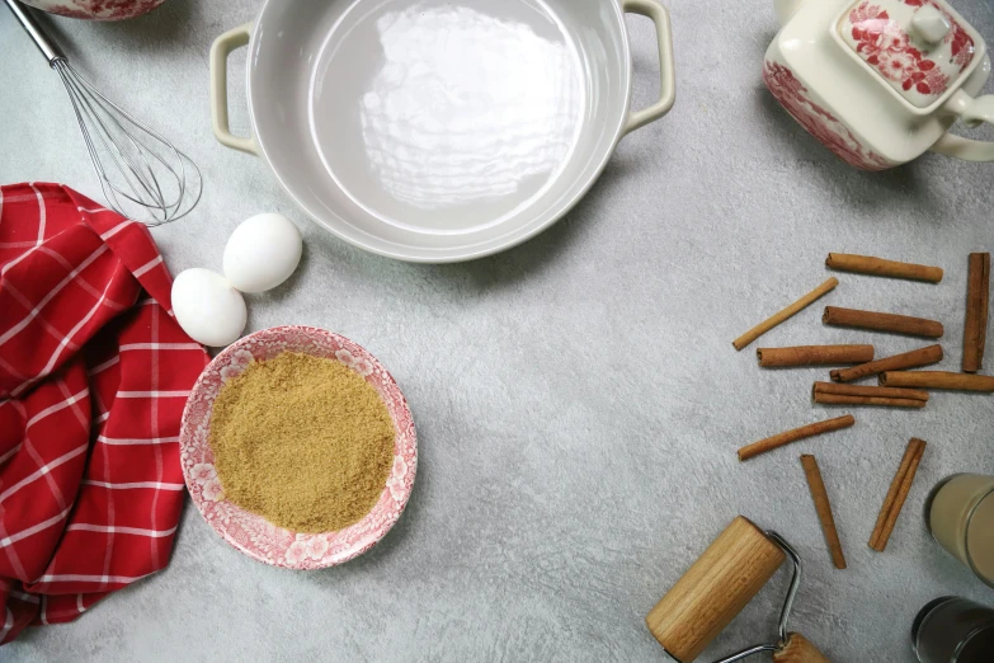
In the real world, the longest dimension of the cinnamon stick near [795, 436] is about 8 cm.
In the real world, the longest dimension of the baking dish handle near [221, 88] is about 7 cm.
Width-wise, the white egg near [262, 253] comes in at 5 cm.
